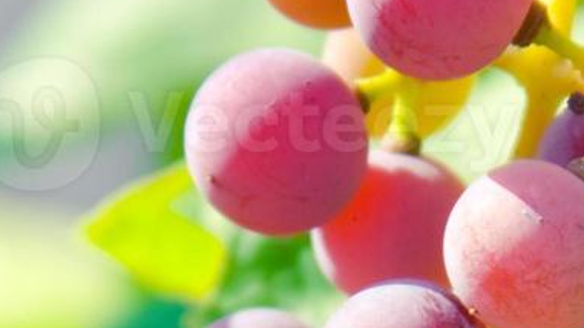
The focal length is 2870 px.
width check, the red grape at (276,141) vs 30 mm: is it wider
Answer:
no
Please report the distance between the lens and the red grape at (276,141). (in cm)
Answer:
~23.6 cm
